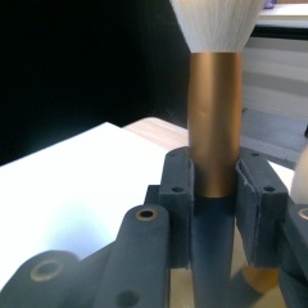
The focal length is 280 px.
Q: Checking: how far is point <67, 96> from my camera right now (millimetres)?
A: 1189 mm
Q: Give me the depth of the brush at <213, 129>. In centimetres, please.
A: 7.2 cm
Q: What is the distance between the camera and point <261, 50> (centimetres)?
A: 134.4 cm
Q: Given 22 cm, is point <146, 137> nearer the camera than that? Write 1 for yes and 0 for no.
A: 0
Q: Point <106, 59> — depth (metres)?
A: 1.300 m
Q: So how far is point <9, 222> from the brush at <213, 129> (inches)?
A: 13.3 in
